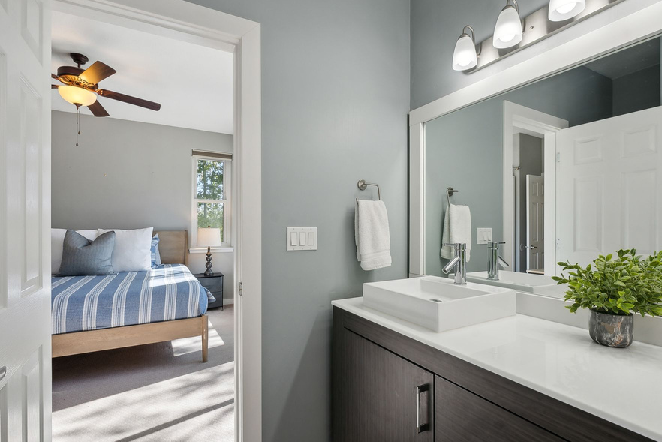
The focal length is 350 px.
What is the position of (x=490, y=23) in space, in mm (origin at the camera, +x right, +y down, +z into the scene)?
(684, -847, 1522)

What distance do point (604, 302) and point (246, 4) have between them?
1686 mm

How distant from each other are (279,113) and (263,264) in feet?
2.23

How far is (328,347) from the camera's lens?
1673mm

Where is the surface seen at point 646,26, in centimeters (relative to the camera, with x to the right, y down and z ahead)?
(93, -57, 105)

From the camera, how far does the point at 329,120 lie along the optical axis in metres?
1.70

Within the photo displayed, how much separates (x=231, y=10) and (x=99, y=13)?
0.49 m

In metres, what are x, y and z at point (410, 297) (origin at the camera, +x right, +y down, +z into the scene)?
(0.29, 0.28, 1.26)

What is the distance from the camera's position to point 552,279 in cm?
130

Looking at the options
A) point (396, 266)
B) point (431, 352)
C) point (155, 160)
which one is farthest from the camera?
point (155, 160)

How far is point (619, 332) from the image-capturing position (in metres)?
0.97

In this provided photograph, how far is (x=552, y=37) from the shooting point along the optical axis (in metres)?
1.30

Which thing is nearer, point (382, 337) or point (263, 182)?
point (382, 337)

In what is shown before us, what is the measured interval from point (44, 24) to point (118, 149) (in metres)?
3.74

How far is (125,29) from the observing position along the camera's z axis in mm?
2383

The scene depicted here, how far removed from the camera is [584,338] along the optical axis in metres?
1.07

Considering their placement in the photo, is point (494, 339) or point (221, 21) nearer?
point (494, 339)

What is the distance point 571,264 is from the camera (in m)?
1.25

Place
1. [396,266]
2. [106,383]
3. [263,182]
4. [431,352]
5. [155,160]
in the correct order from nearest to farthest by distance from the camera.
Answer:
[431,352] → [263,182] → [396,266] → [106,383] → [155,160]

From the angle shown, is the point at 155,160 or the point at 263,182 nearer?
the point at 263,182

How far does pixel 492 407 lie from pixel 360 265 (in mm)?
965

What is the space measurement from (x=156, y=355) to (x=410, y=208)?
264cm

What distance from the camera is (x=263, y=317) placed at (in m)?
1.51
